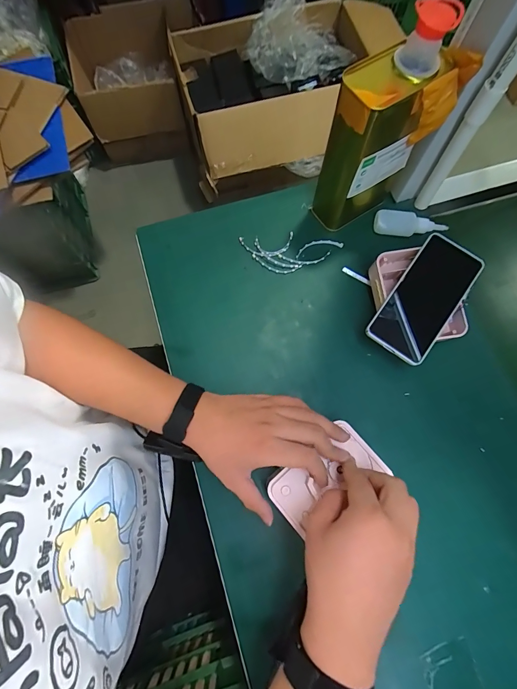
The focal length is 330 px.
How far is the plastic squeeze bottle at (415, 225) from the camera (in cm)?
50.8
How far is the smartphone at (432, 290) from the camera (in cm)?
42.7
